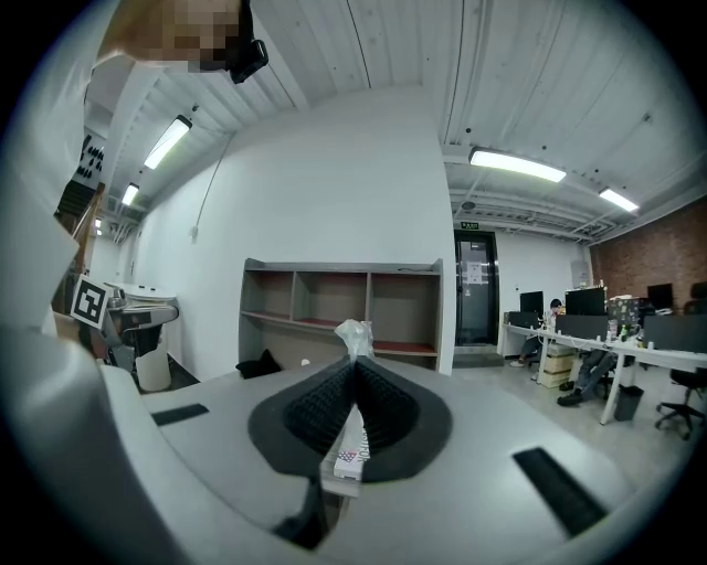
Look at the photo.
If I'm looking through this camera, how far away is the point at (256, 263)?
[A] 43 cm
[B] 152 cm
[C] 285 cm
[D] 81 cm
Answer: [D] 81 cm
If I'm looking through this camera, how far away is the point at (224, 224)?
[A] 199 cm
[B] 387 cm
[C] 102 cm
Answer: [C] 102 cm
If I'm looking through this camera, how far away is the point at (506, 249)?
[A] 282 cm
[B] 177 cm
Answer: [A] 282 cm
